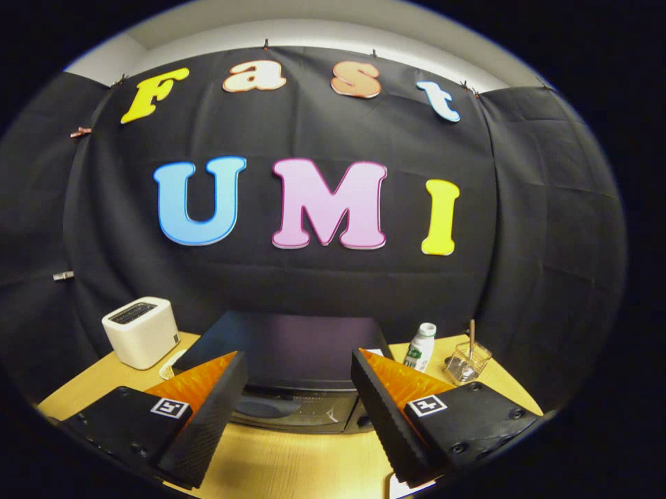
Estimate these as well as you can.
The distance separating the toaster oven near [286, 354] and the green label near [420, 347] is roughly 276 mm.
The green label near [420, 347] lies at roughly 405 mm from the camera.
Along the viewing axis, pixel [362, 192] lies beyond the white slot toaster near [141, 331] by 355 mm.
Comparing the toaster oven near [286, 354] with pixel [424, 364], the nearer to the camera is the toaster oven near [286, 354].
